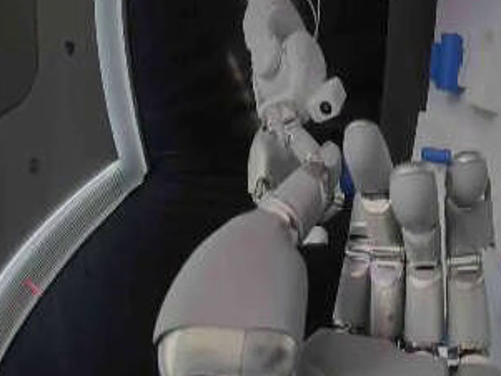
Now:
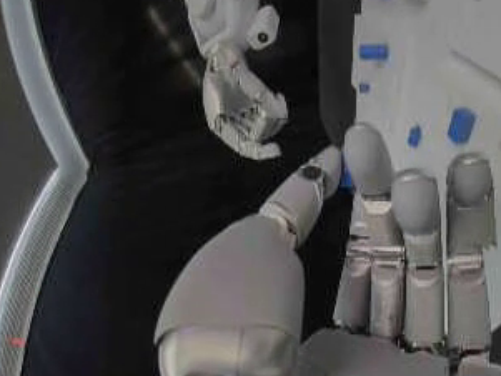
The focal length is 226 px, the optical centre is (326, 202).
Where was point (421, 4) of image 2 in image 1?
[490, 117]
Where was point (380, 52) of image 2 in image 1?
[442, 158]
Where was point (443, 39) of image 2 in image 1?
out of view
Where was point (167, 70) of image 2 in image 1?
[236, 115]
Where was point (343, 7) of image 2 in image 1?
[410, 101]
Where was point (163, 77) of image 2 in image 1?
[231, 121]
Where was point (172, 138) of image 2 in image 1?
[228, 180]
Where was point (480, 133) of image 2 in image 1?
out of view
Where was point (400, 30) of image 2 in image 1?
[465, 140]
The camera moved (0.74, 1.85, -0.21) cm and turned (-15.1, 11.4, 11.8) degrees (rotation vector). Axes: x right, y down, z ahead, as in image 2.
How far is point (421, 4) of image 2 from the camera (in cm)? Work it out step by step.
In image 1: (490, 117)
Lens distortion: too large to triangulate
Estimated depth ≈ 19.4 cm
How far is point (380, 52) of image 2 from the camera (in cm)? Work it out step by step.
In image 1: (442, 158)
Lens distortion: too large to triangulate
Estimated depth ≈ 26.1 cm
